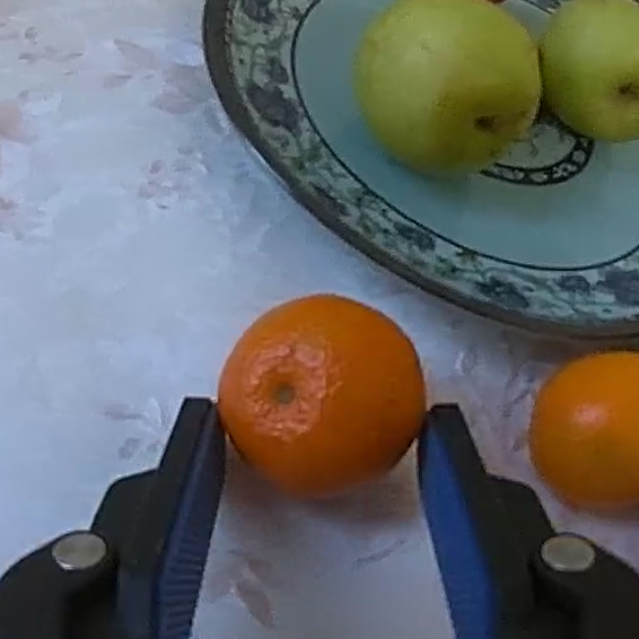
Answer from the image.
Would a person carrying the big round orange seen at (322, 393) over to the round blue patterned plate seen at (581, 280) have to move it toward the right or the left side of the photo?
right
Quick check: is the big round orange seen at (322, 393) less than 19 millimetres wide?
no
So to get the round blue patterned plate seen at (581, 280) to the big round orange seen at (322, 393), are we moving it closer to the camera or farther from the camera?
closer
